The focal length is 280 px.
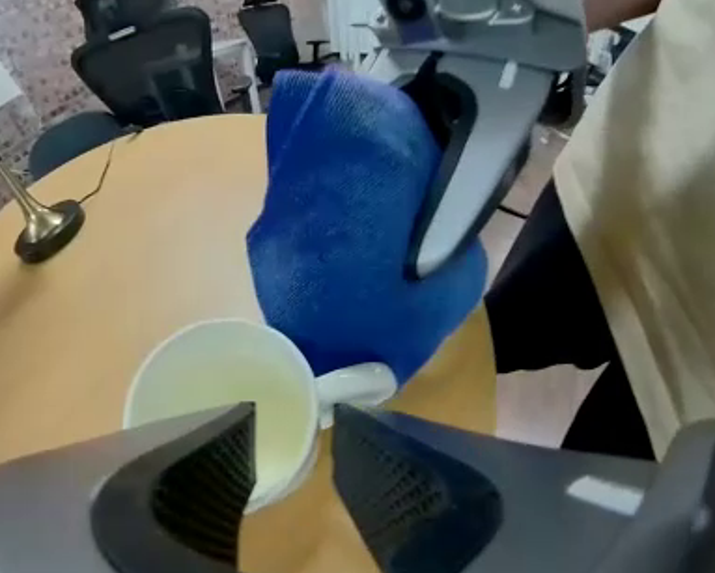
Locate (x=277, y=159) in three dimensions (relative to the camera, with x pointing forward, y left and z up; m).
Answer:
(0.104, 0.031, 0.052)

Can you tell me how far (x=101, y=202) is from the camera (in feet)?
1.081

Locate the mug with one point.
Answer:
(217, 396)

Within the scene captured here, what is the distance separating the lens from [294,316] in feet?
0.402

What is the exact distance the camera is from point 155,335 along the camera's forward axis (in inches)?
8.20

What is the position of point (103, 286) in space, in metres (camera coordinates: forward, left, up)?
(0.233, 0.278, -0.004)

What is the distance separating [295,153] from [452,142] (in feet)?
0.208

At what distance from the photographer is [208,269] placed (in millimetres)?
257

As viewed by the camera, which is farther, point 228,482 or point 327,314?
point 327,314

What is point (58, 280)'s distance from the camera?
0.230 meters

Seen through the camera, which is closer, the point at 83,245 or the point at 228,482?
the point at 228,482

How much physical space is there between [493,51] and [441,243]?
0.275ft

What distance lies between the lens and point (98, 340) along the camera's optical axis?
195 millimetres

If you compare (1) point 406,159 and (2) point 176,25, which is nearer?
(1) point 406,159

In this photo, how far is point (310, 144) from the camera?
0.099m

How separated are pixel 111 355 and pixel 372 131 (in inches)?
10.71

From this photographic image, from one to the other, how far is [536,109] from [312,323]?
0.125m

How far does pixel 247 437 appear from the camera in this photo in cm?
8.8
